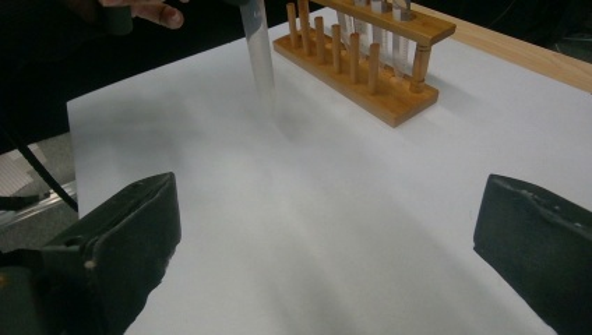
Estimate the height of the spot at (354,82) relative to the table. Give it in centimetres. 1.9
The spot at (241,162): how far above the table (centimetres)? 0.0
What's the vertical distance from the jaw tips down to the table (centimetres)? 12.8
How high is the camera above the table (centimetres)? 21.6
